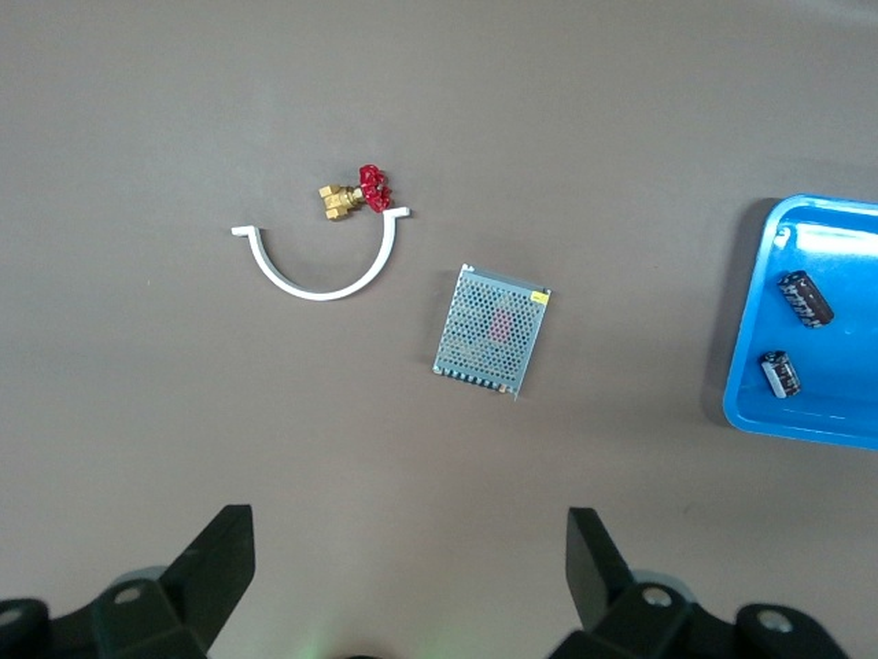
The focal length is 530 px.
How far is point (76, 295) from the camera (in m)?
0.631
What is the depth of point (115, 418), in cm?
65.5
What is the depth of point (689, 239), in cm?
59.3
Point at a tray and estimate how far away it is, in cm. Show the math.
Position in the image: (746, 385)
Edge pixels: (797, 440), (831, 198)
Apparent span = √((831 - 797)² + (440 - 198)²) = 244 px
Actual span ≈ 26.7 cm
Distance = focal length × actual span / apparent span = 530 × 26.7 / 244 = 58.0 cm
